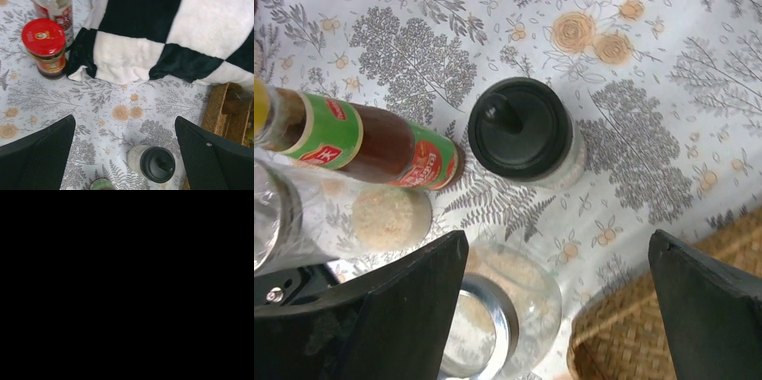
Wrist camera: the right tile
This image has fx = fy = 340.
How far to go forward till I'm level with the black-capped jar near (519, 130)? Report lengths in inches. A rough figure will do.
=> 3in
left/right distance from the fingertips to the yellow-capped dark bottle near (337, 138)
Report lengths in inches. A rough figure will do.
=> left: 5in
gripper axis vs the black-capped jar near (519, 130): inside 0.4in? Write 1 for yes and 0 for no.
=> 0
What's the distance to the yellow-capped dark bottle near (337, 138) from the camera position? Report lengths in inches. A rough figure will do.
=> 7in
